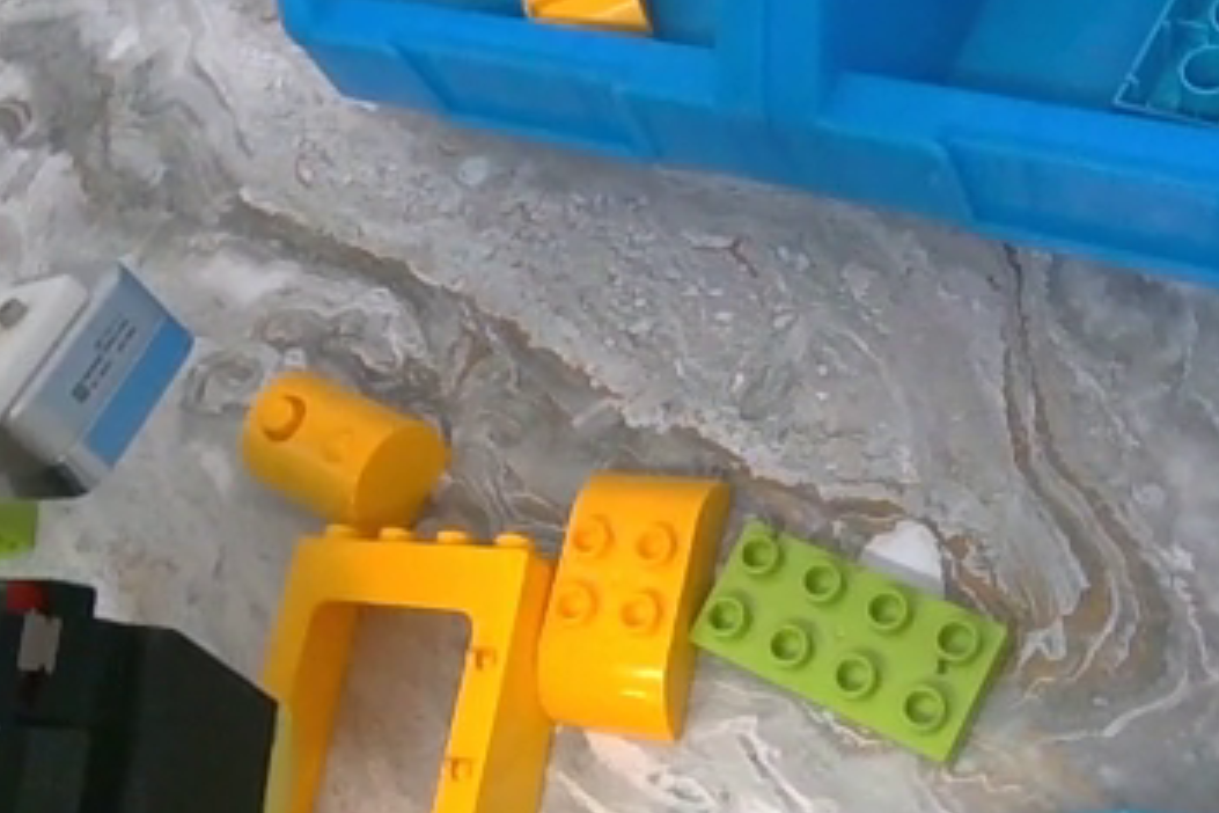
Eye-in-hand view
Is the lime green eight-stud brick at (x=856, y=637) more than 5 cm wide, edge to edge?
No.
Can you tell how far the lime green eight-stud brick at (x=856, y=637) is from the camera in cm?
Around 29.7 cm.
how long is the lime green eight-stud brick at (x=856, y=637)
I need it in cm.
Around 6.3 cm.
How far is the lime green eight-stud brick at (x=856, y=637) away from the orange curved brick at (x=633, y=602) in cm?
Around 4.9 cm.
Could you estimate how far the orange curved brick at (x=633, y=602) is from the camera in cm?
Around 30.6 cm.
